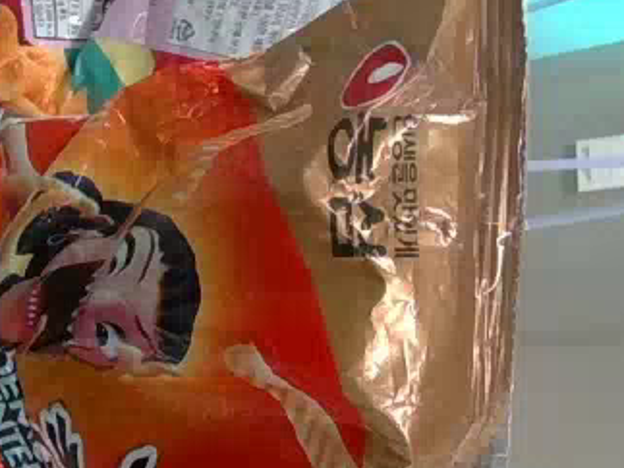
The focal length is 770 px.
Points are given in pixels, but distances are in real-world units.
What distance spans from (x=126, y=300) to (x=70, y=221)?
26mm

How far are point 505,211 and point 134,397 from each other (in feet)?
0.277

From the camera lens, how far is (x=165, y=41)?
0.289 m

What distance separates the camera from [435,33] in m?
0.136

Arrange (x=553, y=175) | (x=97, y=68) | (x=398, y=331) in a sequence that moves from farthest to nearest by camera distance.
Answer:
(x=553, y=175), (x=97, y=68), (x=398, y=331)

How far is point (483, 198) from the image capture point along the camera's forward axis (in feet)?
0.439

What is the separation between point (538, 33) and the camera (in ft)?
5.586

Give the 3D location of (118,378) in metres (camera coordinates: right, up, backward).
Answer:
(-0.041, -0.031, -0.159)

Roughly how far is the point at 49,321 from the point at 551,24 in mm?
1696

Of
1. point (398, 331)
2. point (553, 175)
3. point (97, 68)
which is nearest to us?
point (398, 331)

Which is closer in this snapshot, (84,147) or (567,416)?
(84,147)

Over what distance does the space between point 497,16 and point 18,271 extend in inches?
4.21

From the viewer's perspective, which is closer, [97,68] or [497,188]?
[497,188]

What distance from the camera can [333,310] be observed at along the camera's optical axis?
0.436 ft

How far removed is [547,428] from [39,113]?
60.41 inches

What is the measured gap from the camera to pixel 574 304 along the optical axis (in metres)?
1.360

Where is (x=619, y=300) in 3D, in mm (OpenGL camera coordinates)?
(522, -116, -1330)

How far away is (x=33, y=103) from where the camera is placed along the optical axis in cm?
30.3

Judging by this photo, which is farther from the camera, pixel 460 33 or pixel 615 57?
pixel 615 57

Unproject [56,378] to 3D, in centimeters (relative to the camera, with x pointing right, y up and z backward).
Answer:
(-5.9, -3.3, -17.0)

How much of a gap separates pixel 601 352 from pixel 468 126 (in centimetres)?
135.9

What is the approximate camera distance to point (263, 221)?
141 millimetres

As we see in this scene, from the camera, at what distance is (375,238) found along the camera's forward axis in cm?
13.2
